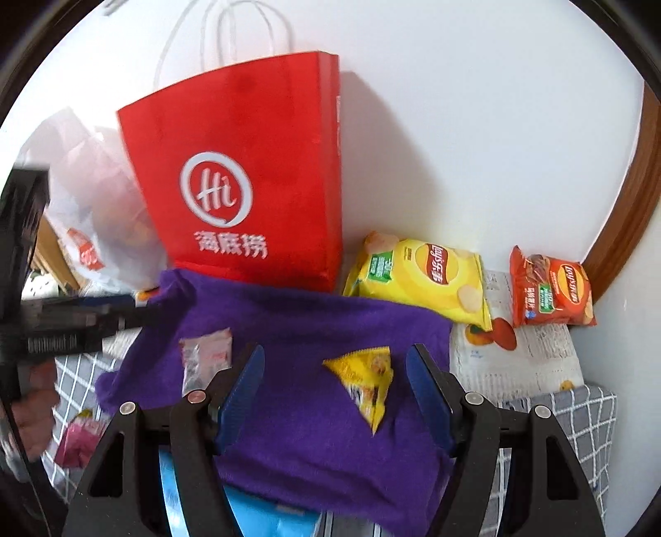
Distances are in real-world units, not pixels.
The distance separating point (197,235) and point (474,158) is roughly 13.6 in.
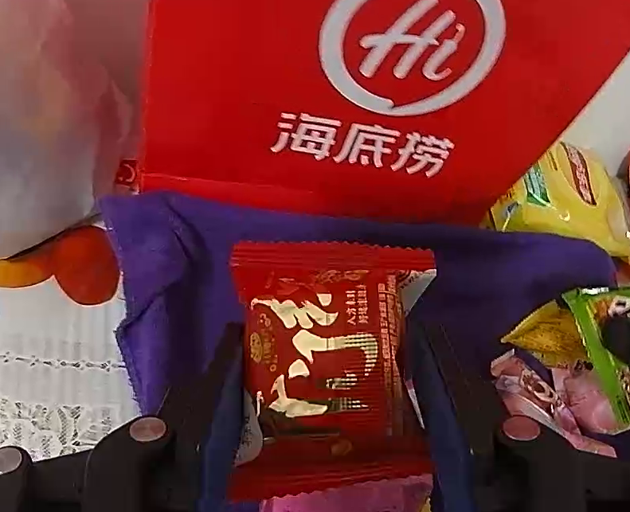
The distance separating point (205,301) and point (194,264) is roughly 0.9 in.
